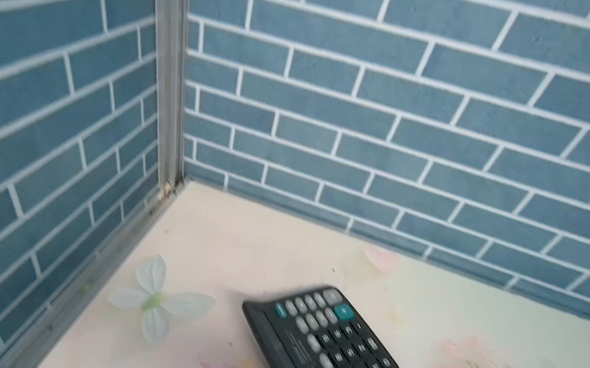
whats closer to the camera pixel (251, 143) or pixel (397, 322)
pixel (397, 322)

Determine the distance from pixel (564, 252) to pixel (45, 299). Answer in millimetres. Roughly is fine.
About 678 millimetres, straight-line.

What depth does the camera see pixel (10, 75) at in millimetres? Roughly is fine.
Roughly 246 millimetres from the viewpoint.

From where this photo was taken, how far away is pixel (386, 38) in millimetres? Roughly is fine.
Roughly 439 millimetres.

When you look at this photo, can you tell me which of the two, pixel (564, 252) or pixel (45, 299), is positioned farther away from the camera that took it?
Farther: pixel (564, 252)

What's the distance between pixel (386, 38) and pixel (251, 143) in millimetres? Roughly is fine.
Estimated: 224 millimetres.

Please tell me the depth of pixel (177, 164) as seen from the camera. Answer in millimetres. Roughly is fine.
Roughly 556 millimetres.

